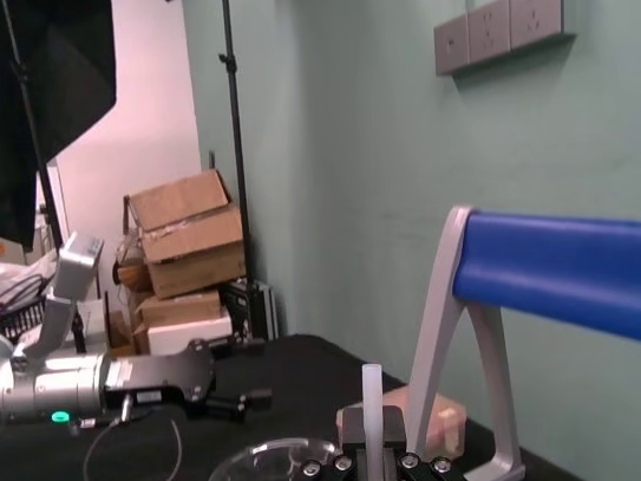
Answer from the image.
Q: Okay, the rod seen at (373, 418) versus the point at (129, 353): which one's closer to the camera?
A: the rod seen at (373, 418)
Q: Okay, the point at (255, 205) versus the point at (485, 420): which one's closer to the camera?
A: the point at (485, 420)
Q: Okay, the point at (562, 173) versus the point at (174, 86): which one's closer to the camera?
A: the point at (562, 173)
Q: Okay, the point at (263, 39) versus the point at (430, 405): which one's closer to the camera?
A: the point at (430, 405)
